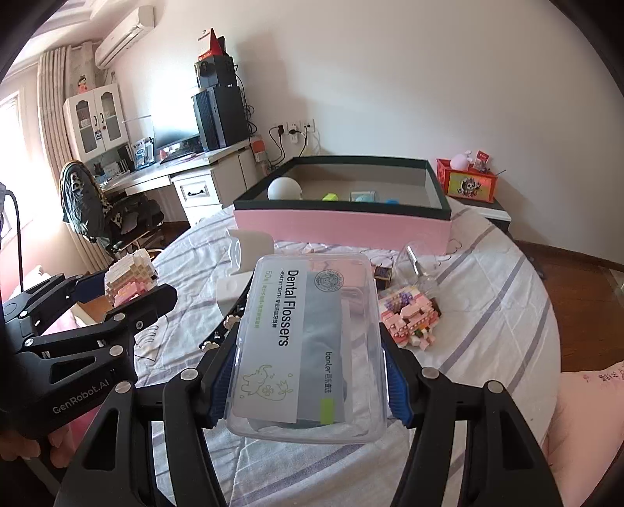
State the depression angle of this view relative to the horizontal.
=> 35°
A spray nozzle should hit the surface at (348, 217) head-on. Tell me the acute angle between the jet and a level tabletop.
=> 3°
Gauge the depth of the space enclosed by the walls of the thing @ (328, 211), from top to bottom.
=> 0.052 metres
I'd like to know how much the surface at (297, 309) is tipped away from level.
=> 13°
